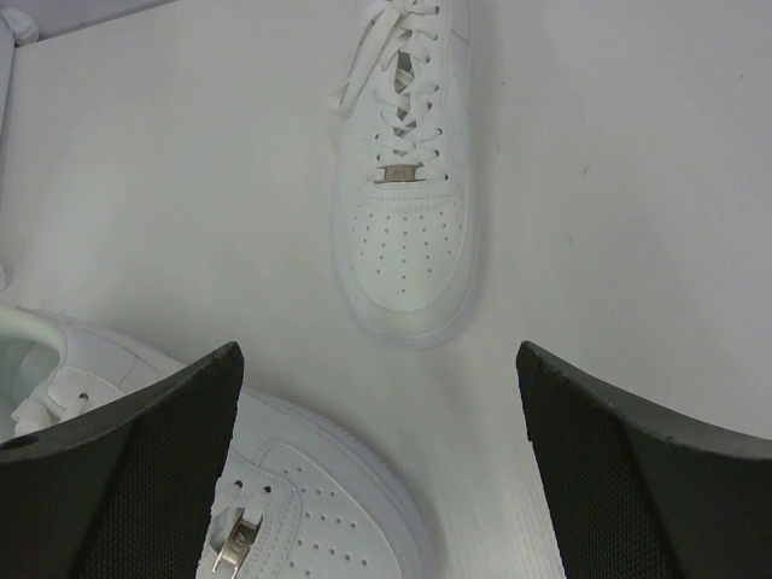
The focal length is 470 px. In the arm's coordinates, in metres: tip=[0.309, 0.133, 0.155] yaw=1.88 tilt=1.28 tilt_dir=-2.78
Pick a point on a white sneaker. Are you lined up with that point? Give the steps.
White sneaker: pixel (328, 513)
Spot straight below the gripper: (417, 422)
Offset right in the picture ≈ -0.038 m
Offset up in the picture ≈ -0.048 m
Picture right, in the arm's axes = (cos(yaw), sin(yaw)) = (cos(1.88), sin(1.88)) = (-0.304, 0.953)
Picture up, in the arm's axes = (-sin(yaw), cos(yaw)) = (-0.953, -0.304)
Move = offset right × picture right + offset up × picture up = -0.038 × (-0.304, 0.953) + (-0.048) × (-0.953, -0.304) = (0.057, -0.022) m
Target = tip + move = (0.309, 0.133) + (0.057, -0.022) = (0.366, 0.111) m
Length of the move = √(0.057² + (-0.022)²) = 0.061 m
Lined up (within 0.02 m)? 0.061 ≥ 0.02, so no
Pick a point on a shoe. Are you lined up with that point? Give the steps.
Shoe: pixel (403, 208)
Spot straight below the gripper: (417, 422)
Offset right in the picture ≈ 0.002 m
Offset up in the picture ≈ 0.105 m
Picture right, in the arm's axes = (cos(yaw), sin(yaw)) = (cos(1.88), sin(1.88)) = (-0.304, 0.953)
Picture up, in the arm's axes = (-sin(yaw), cos(yaw)) = (-0.953, -0.304)
Move = offset right × picture right + offset up × picture up = 0.002 × (-0.304, 0.953) + 0.105 × (-0.953, -0.304) = (-0.101, -0.030) m
Target = tip + move = (0.309, 0.133) + (-0.101, -0.030) = (0.208, 0.103) m
Length of the move = √((-0.101)² + (-0.030)²) = 0.105 m
Lined up (within 0.02 m)? 0.105 ≥ 0.02, so no
